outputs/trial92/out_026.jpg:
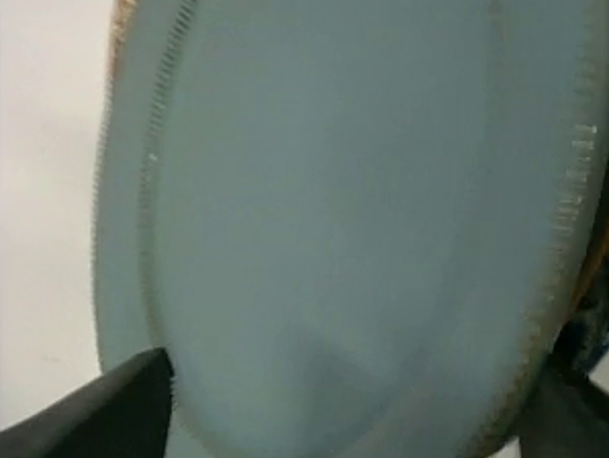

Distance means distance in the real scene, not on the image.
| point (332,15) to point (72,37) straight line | 0.273 metres |
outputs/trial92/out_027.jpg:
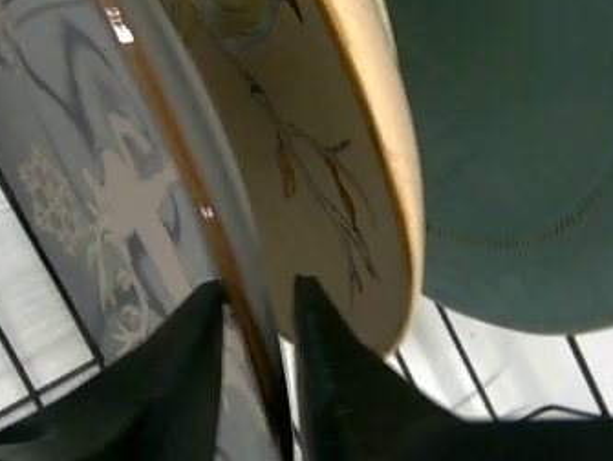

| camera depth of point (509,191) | 0.206 metres |
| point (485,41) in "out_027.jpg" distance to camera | 0.192 metres |
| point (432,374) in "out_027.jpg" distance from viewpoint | 0.335 metres |
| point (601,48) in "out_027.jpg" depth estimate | 0.159 metres |
